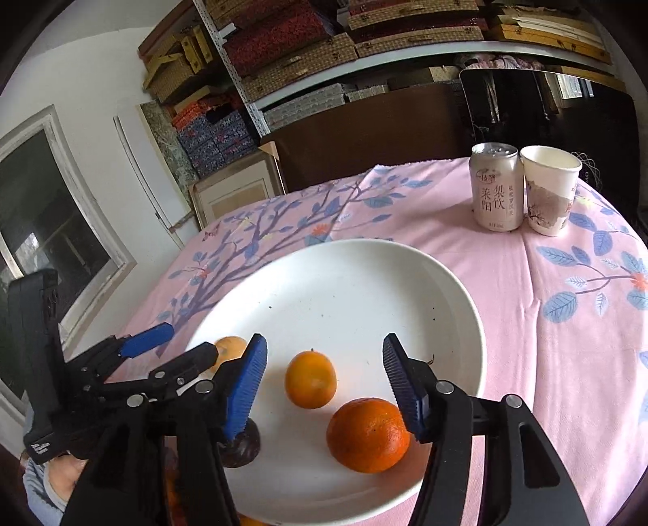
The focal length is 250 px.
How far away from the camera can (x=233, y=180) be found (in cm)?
117.1

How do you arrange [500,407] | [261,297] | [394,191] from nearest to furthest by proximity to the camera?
1. [500,407]
2. [261,297]
3. [394,191]

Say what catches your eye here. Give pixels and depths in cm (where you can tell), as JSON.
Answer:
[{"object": "small orange", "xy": [311, 379], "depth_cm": 14.8}, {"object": "paper cup", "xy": [548, 191]}, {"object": "dark fruit", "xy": [243, 443], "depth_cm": 13.3}, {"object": "can", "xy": [494, 188], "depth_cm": 19.8}]

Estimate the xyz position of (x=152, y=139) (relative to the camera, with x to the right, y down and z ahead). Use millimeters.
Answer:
(-1033, -812, 1046)

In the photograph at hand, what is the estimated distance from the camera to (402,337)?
0.182m

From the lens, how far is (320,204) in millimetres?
429

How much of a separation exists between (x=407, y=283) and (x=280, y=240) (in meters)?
0.245

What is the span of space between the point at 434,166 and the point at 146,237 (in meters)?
1.398

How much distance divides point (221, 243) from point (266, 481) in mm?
459

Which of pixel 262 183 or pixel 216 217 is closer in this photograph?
pixel 262 183

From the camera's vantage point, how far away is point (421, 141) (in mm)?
832

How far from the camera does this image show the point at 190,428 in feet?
0.179

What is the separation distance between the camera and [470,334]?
0.453ft

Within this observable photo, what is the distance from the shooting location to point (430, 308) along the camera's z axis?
184 millimetres

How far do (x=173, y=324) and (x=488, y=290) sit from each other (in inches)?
16.27

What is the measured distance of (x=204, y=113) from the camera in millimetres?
1099

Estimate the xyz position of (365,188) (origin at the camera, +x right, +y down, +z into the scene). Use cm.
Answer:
(7.0, -15.3, 41.5)

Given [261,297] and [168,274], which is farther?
[168,274]
